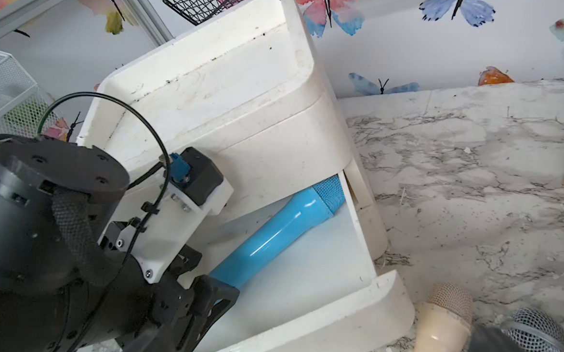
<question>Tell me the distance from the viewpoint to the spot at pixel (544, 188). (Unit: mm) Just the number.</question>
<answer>364</answer>
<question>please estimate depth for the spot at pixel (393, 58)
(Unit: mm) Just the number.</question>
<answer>586</answer>
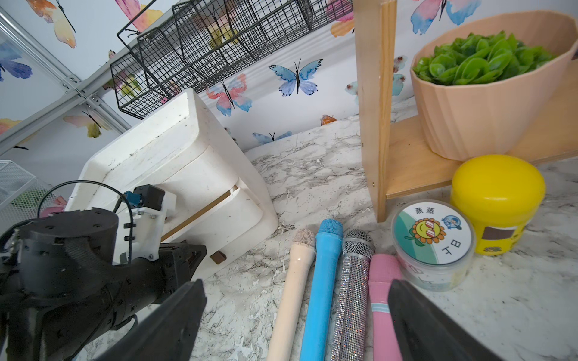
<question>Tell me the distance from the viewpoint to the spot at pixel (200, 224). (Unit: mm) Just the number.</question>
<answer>345</answer>
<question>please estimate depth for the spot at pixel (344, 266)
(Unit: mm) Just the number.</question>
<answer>309</answer>
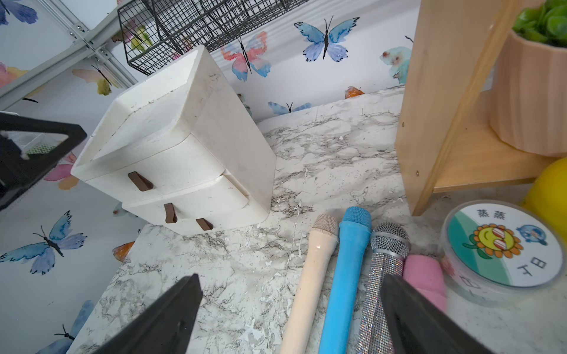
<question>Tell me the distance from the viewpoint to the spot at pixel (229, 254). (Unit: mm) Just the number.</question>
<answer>421</answer>
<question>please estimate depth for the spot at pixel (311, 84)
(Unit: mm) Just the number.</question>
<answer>576</answer>
